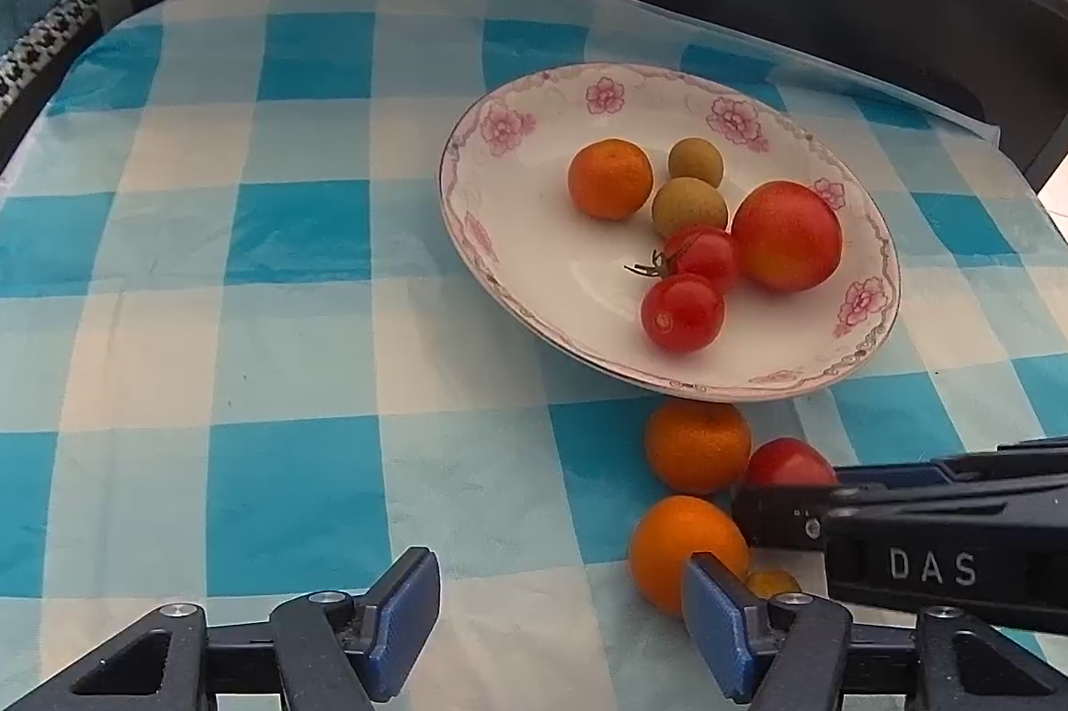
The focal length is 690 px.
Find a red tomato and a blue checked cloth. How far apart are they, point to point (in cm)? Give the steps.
Red tomato: at (682, 315), depth ≈ 22.9 cm
Blue checked cloth: at (217, 365), depth ≈ 21.3 cm
Gap across the image ≈ 15.9 cm
Depth gap = 22.9 - 21.3 = 1.6 cm
Distance = sqrt(gap across the image^2 + depth gap^2) = sqrt(15.9^2 + 1.6^2) = 16.0 cm
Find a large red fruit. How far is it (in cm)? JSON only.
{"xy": [784, 228], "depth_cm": 24.3}
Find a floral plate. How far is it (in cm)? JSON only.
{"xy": [549, 261], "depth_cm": 25.7}
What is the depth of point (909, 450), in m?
0.250
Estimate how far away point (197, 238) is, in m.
0.237
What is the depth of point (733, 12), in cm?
32.5
